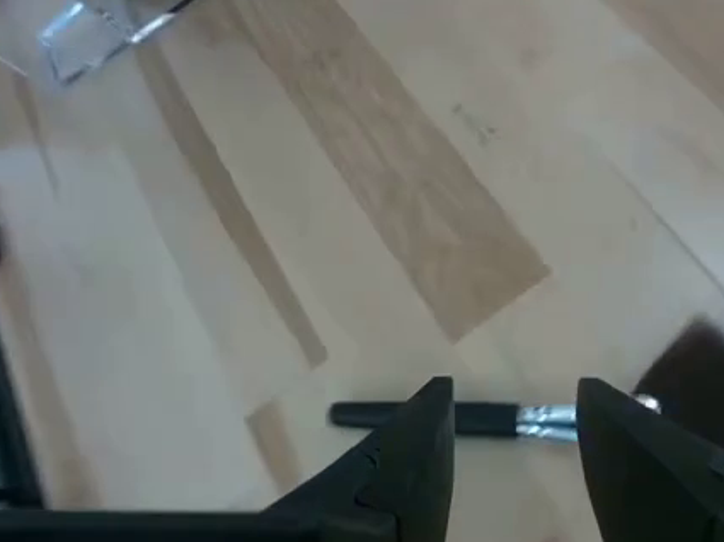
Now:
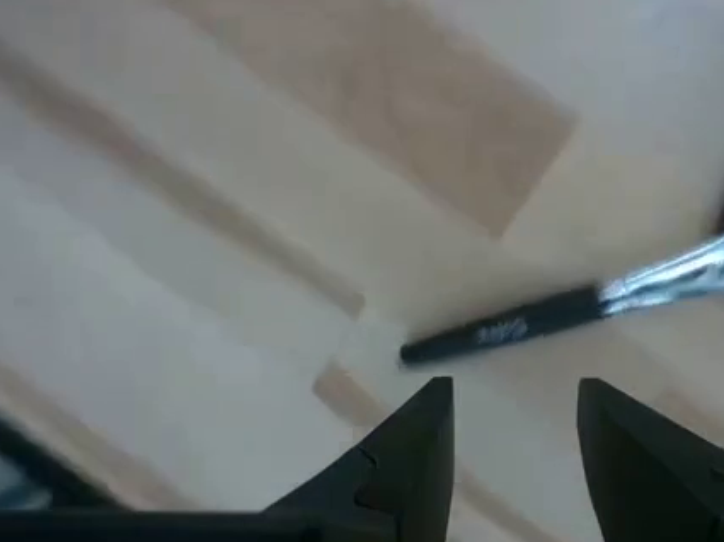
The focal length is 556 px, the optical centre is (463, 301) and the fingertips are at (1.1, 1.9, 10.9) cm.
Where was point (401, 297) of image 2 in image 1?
[357, 365]
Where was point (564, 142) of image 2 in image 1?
[535, 284]
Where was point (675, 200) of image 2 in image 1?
[610, 355]
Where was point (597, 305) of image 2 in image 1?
[516, 422]
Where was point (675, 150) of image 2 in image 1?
[619, 317]
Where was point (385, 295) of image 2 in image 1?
[345, 360]
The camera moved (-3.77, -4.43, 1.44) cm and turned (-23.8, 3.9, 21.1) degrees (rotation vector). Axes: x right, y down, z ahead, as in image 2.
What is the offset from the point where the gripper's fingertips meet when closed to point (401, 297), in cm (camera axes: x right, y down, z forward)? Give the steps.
In image 1: (357, 365)
Lens distortion: small
Without the rotation = (357, 365) rotated by (23.8, -3.9, -21.1) degrees = (302, 177)
Shift in y = 177 - 297 = -120 px
Pixels from centre = 177 - 301 = -124 px
Depth = (focal length * move down - pixels from centre * move ahead) / shift = (556 * (-4.43) - (-124) * 1.44) / (-120) = (-2463.08 - (-178.56)) / (-120) = -2284.52 / (-120) = 19.0 cm
Right of the camera = (x - centre x) * depth / focal length = (401 - 463) * 19.0 / 556 = -2.1 cm
Down from the camera = (y - centre y) * depth / focal length = (297 - 301) * 19.0 / 556 = -0.1 cm
Offset = (right, down, depth) - fingertips = (-2.1, -0.1, 19.0) - (1.1, 1.9, 10.9) = (-3.2, -2.0, 8.1) cm
Between the fingers? no
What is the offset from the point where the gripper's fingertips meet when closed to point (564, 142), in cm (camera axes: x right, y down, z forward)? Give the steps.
In image 1: (535, 284)
Lens distortion: small
Without the rotation = (535, 284) rotated by (23.8, -3.9, -21.1) degrees = (445, 20)
Shift in y = 20 - 142 = -122 px
Pixels from centre = 20 - 301 = -281 px
Depth = (focal length * move down - pixels from centre * move ahead) / shift = (556 * (-4.43) - (-281) * 1.44) / (-122) = (-2463.08 - (-404.64)) / (-122) = -2058.44 / (-122) = 16.9 cm
Right of the camera = (x - centre x) * depth / focal length = (564 - 463) * 16.9 / 556 = 3.1 cm
Down from the camera = (y - centre y) * depth / focal length = (142 - 301) * 16.9 / 556 = -4.8 cm
Offset = (right, down, depth) - fingertips = (3.1, -4.8, 16.9) - (1.1, 1.9, 10.9) = (2.0, -6.7, 6.0) cm
Between the fingers? no
